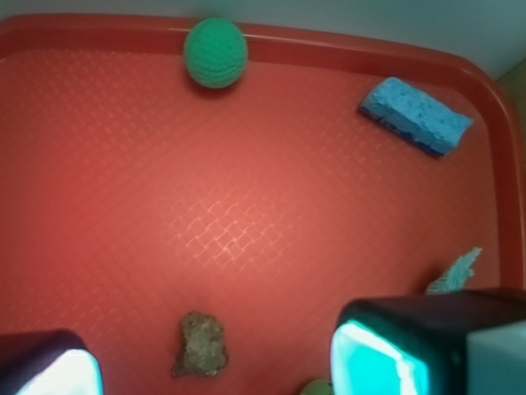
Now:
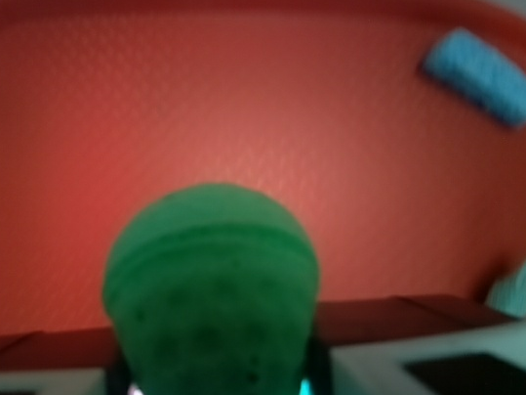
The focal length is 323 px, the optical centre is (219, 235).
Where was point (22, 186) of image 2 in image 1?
[16, 186]
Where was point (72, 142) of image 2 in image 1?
[66, 151]
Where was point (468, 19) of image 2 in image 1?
[400, 69]
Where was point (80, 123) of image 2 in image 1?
[75, 136]
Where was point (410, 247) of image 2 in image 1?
[355, 252]
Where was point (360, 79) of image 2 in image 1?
[312, 115]
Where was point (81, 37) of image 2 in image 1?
[82, 66]
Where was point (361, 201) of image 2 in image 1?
[313, 212]
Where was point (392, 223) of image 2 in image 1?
[340, 231]
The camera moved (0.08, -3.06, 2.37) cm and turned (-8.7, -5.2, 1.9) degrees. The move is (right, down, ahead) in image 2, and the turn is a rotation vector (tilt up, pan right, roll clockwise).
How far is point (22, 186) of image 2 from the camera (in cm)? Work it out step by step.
Same point in image 1: (16, 186)
Lens distortion: too large to triangulate
Depth ≈ 18.9 cm
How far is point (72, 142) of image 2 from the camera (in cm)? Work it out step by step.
Same point in image 1: (66, 151)
Lens distortion: small
With the camera's turn undone = (66, 151) rotated by (8.7, 5.2, -1.9) degrees = (90, 105)
Parallax in y = 105 - 142 = -37 px
Pixels from centre = 105 - 235 = -130 px
Depth = (focal length * move down - pixels from centre * move ahead) / parallax = (323 * (-3.06) - (-130) * 2.37) / (-37) = (-988.38 - (-308.1)) / (-37) = -680.28 / (-37) = 18.4 cm
